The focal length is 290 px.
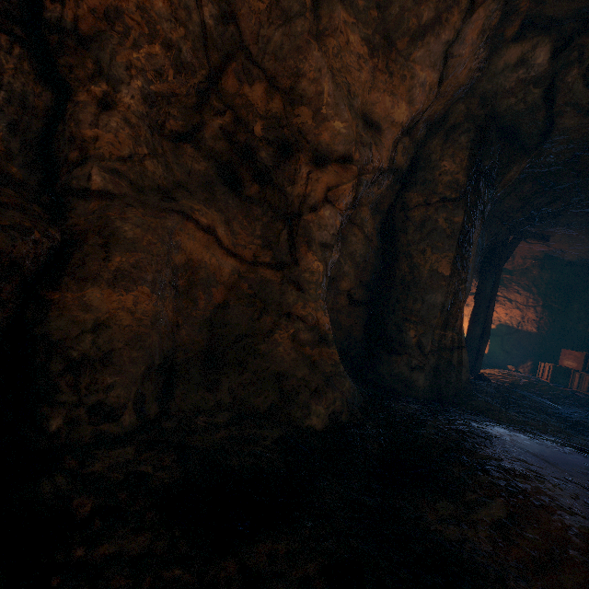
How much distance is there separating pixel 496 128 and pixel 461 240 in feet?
6.57

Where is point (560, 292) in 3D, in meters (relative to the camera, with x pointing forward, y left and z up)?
(11.13, -10.04, 0.09)

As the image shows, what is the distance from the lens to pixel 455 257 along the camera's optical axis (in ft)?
14.8

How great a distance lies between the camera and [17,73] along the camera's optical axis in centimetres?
237

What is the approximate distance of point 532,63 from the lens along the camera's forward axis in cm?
398

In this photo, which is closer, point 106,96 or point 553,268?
point 106,96

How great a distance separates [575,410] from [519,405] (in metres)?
1.85

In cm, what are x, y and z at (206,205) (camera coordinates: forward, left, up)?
(306, 91, 92)

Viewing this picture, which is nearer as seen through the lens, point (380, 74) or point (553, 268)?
point (380, 74)

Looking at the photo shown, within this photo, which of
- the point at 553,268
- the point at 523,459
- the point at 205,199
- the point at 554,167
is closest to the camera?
the point at 523,459

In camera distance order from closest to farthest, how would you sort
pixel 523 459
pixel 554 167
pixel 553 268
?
pixel 523 459 < pixel 554 167 < pixel 553 268

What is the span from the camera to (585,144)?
15.7 ft

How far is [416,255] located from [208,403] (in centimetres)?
372

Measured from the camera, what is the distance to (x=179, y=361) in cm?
251

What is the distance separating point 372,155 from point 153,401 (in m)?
3.37

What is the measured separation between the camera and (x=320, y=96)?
2736 mm

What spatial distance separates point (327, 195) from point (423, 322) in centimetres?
257

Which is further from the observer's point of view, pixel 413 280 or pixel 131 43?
pixel 413 280

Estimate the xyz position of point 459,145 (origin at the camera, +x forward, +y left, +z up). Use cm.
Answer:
(447, -251, 226)

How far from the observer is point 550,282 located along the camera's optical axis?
11227mm

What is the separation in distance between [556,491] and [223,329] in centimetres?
280

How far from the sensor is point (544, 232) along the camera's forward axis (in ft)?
28.4

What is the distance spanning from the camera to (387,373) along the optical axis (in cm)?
451
